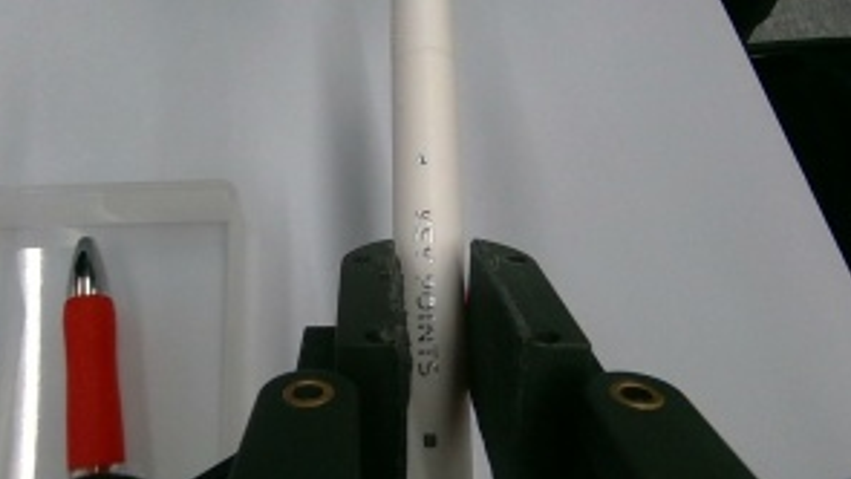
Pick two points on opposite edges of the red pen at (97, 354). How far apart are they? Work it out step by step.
True size ≈ 1.0 cm
Edge pixels: (67, 355), (116, 354)
Apparent size = √((116 - 67)² + (355 - 354)²) = 49 px
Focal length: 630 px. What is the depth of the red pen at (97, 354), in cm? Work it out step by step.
Distance from the camera = focal length · true size / apparent size = 630 · 1.0 / 49 = 12.9 cm
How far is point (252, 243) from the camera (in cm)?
16.3
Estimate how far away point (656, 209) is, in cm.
17.0
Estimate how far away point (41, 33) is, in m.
0.18
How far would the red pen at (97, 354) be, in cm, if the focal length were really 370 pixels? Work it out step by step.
Distance from the camera = focal length · true size / apparent size = 370 · 1.0 / 49 = 7.6 cm
